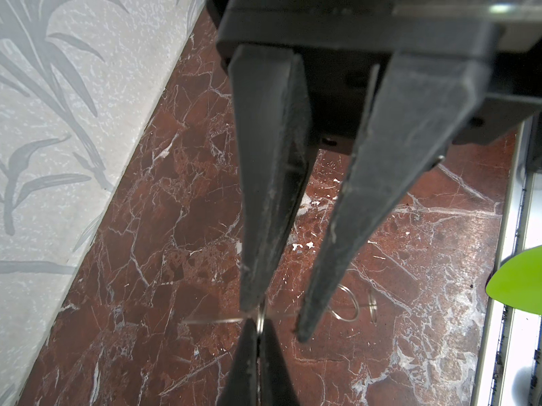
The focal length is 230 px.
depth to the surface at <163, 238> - 45.9 centimeters
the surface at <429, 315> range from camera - 30.0 centimeters
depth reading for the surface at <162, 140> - 54.1 centimeters
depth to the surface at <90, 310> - 46.5 centimeters
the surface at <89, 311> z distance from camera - 46.5 centimeters
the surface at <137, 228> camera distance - 48.8 centimeters
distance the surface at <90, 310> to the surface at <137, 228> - 18.2 centimeters
